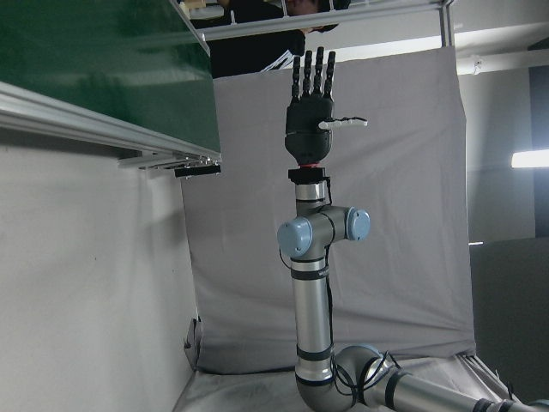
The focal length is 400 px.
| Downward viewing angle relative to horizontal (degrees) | 4 |
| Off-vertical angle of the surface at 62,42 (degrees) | 90 |
